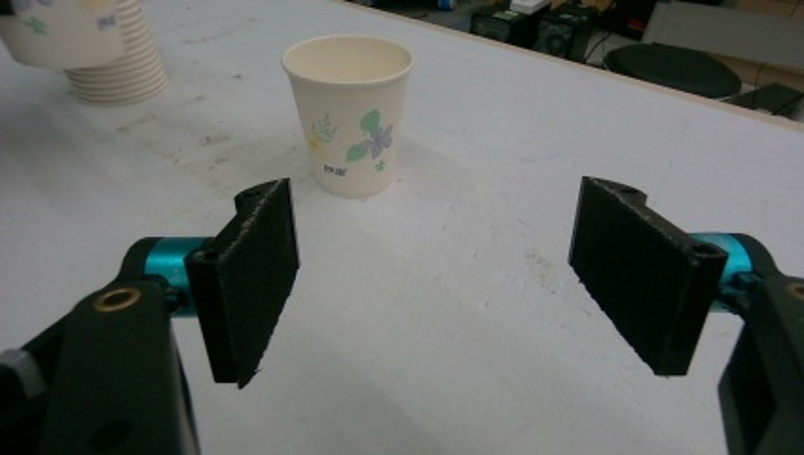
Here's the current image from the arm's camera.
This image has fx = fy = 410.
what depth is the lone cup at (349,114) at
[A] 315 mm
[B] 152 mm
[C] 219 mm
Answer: [C]
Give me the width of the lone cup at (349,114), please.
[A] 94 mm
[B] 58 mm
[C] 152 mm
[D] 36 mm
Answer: [B]
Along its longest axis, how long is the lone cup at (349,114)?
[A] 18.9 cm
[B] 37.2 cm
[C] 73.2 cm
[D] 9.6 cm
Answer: [D]
